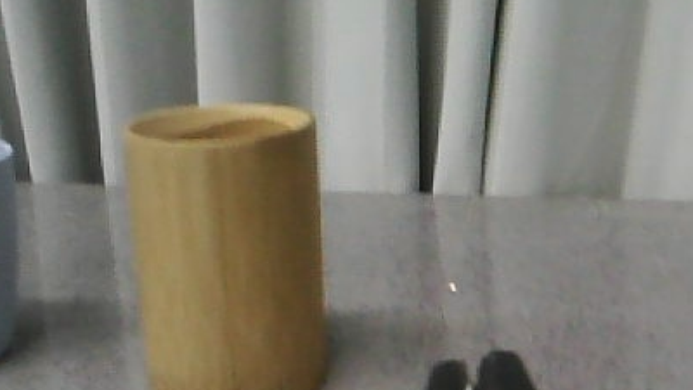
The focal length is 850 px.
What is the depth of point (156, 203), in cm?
33.7
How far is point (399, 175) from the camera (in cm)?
70.9
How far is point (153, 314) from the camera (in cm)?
35.8
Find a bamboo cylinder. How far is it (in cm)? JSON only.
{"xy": [224, 177], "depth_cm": 33.8}
